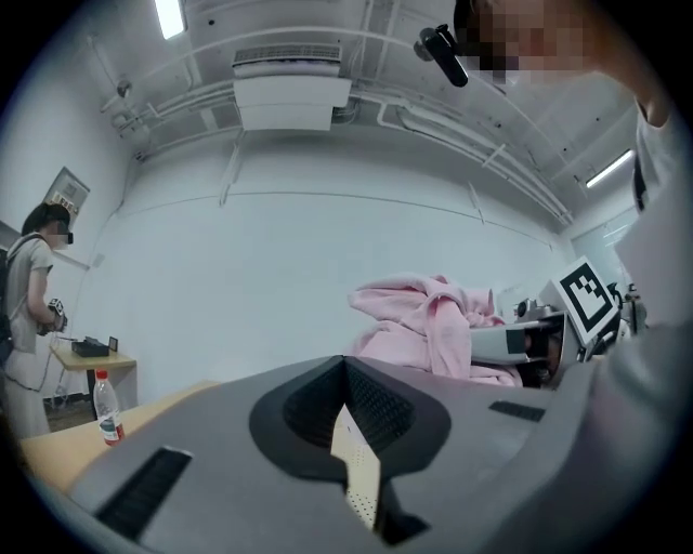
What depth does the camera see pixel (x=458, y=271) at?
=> around 4.3 ft
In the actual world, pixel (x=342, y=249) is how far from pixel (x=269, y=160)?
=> around 4.0 ft
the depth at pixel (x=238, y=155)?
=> around 4.1 ft
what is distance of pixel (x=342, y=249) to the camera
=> around 3.9 ft
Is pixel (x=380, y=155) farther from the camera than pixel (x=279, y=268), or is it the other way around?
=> pixel (x=380, y=155)
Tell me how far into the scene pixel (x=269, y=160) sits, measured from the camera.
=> around 4.3 ft
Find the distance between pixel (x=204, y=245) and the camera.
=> around 3.3 ft
